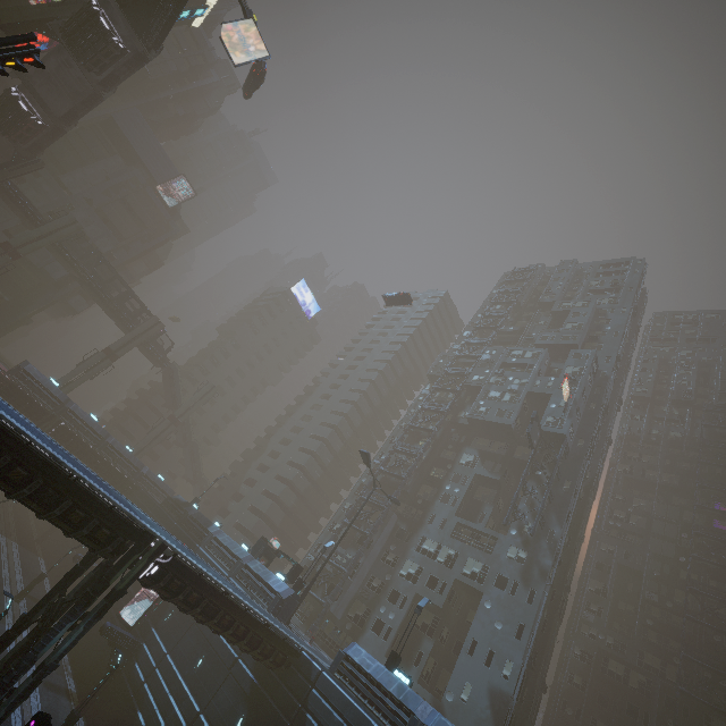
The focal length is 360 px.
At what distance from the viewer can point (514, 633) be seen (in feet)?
100

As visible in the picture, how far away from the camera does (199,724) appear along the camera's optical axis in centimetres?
2203

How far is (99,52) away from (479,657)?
6279 cm

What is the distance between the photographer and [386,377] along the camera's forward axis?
72.7 meters

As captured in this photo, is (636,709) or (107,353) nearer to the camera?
(636,709)

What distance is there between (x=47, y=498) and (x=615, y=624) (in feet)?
216

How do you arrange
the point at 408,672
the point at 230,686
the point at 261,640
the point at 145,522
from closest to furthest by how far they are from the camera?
the point at 145,522 → the point at 261,640 → the point at 230,686 → the point at 408,672

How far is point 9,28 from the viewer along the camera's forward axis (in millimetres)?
31844

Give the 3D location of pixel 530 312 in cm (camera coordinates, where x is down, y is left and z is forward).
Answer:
(-918, -3042, 6600)

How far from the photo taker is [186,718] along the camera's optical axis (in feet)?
74.1

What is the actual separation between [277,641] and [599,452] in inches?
1706

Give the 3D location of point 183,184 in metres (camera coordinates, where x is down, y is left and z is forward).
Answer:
(-36.67, 36.90, 74.50)

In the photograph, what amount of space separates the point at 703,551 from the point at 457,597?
37.4m

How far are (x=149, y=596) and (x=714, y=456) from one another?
256ft

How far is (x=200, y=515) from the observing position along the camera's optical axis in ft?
127

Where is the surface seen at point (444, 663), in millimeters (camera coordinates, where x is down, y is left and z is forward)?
(28723, -7764, 34750)

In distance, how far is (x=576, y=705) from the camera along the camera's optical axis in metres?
43.0

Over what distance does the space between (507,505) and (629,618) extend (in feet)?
84.6

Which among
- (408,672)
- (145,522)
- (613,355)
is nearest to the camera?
(145,522)

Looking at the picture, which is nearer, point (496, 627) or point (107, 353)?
point (496, 627)

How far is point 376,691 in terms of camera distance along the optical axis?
20.0m

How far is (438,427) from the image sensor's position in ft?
163

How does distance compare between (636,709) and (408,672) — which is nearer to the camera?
(408,672)
